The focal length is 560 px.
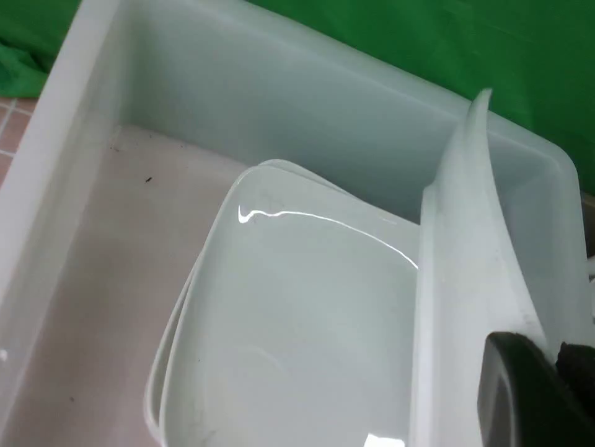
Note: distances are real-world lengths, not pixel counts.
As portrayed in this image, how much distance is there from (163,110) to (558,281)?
0.34m

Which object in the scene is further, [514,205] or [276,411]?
[514,205]

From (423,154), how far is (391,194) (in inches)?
2.47

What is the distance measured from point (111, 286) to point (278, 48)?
212 mm

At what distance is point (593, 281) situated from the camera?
55.2cm

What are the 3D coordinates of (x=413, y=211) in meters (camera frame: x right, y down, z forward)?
(0.113, -0.012, 0.541)

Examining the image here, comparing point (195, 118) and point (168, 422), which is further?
point (195, 118)

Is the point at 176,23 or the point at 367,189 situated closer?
the point at 176,23

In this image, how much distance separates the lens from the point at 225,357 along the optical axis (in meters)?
0.39

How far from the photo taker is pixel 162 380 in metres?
0.36

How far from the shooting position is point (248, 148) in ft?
1.61

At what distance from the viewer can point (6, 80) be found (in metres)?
0.44

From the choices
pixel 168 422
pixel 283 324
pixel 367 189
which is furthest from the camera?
pixel 367 189

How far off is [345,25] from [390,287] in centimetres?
20.9

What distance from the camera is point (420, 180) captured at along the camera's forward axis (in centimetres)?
49.9

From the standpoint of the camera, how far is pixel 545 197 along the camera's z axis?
461 millimetres

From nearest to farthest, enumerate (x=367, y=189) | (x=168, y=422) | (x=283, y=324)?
(x=168, y=422) → (x=283, y=324) → (x=367, y=189)

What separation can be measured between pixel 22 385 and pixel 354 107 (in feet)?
0.99

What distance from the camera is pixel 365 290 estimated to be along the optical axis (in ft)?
1.49

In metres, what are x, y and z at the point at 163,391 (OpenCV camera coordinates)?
(-0.082, 0.103, 0.349)

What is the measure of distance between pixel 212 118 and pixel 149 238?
4.31 inches

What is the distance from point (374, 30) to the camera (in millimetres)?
413

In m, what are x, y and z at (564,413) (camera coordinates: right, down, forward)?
(0.040, 0.029, 0.082)
